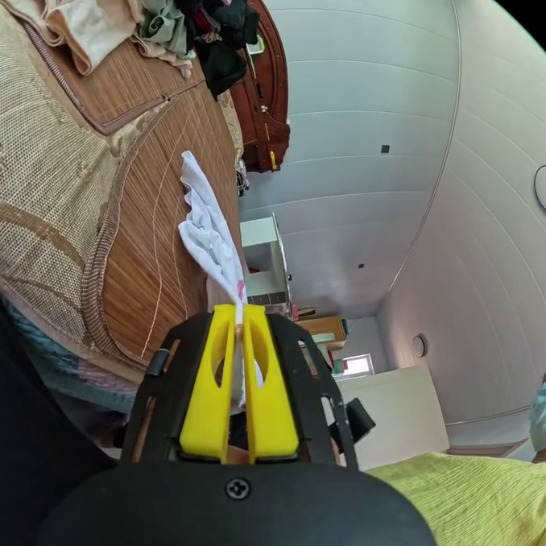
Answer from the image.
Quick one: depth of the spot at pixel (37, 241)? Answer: 9 centimetres
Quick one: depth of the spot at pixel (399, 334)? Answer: 477 centimetres
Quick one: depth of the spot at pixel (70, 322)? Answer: 12 centimetres
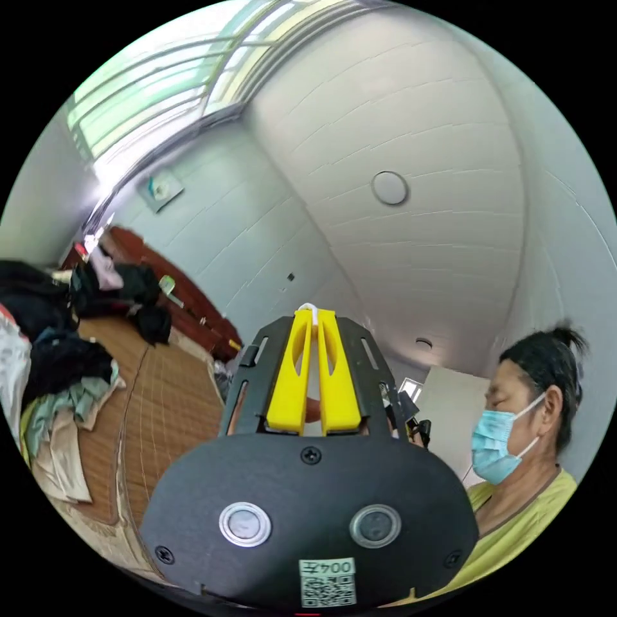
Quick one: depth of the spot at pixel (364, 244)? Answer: 275 centimetres
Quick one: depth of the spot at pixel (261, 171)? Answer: 228 centimetres
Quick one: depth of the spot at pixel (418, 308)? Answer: 306 centimetres
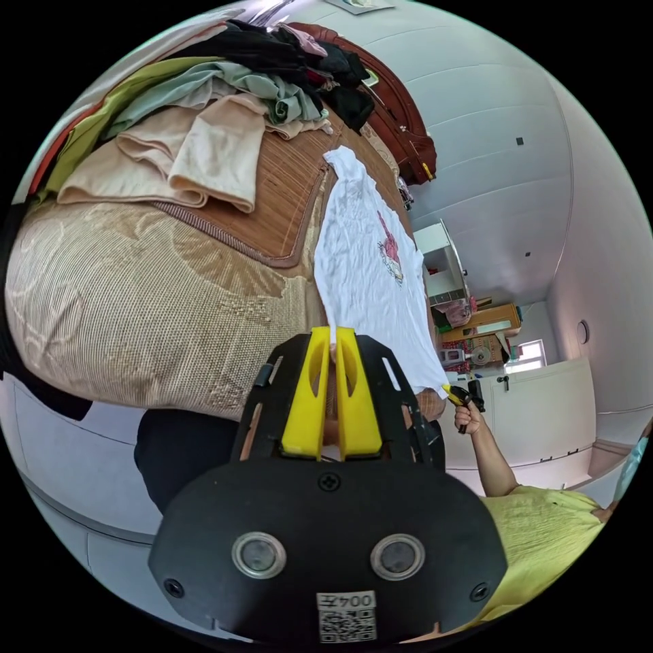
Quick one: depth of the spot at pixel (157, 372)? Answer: 9 centimetres
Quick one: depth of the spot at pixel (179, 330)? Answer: 10 centimetres
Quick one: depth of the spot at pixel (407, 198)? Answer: 173 centimetres
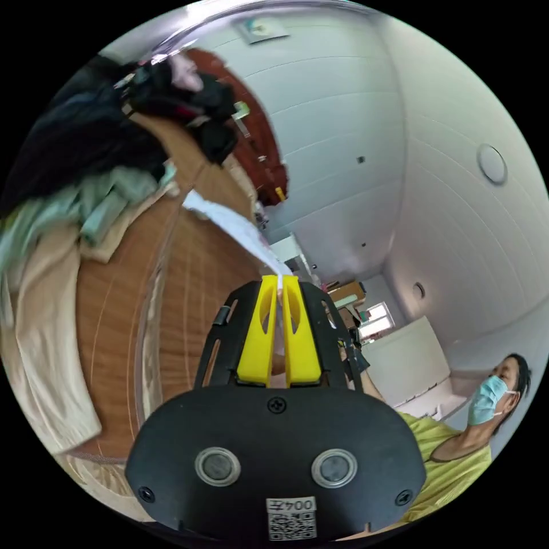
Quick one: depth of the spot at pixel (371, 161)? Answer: 195 centimetres
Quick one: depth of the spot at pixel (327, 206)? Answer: 266 centimetres
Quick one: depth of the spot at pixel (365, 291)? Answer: 528 centimetres
